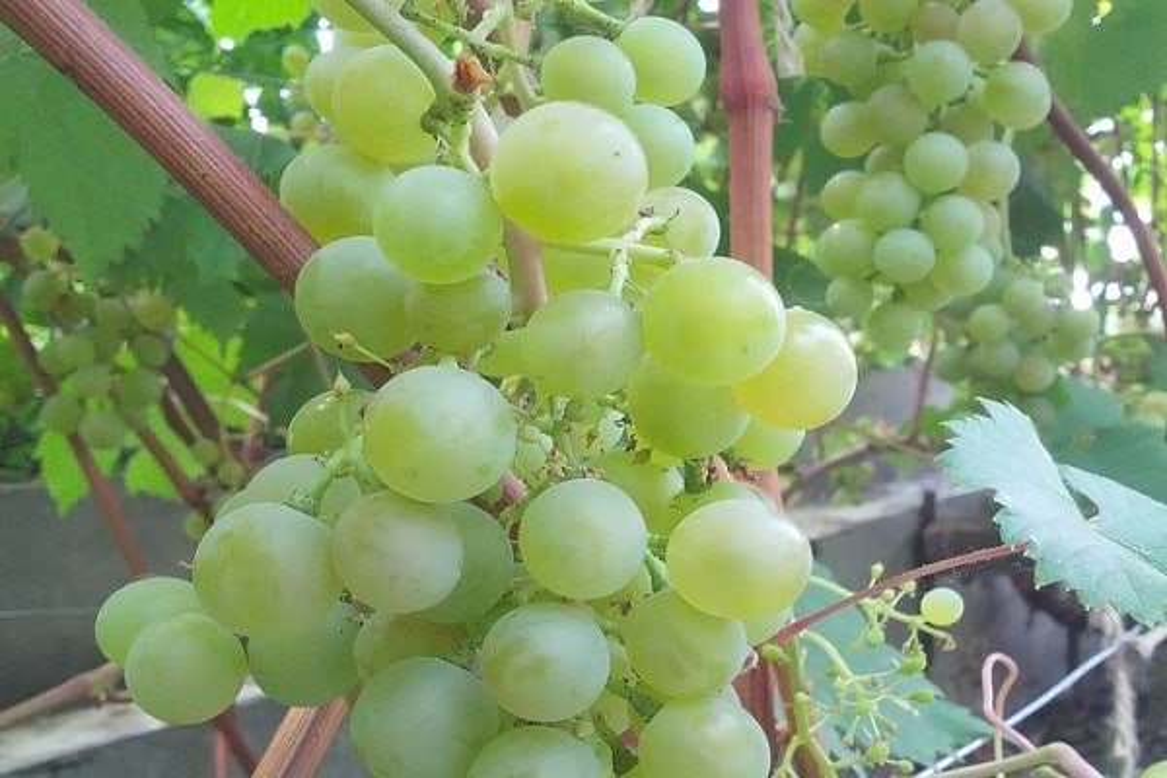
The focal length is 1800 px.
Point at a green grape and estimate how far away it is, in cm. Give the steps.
Pixel: (568, 177)
Edges: (491, 162), (646, 183)
Size in pixels = sqrt((646 - 491)^2 + (183 - 162)^2) = 156 px
Actual size: about 2.0 cm
Distance from the camera = focal length * actual size / size in pixels = 1800 * 2.0 / 156 = 23.1 cm
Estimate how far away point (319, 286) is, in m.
0.240
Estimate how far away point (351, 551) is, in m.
0.229
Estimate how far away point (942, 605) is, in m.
0.320
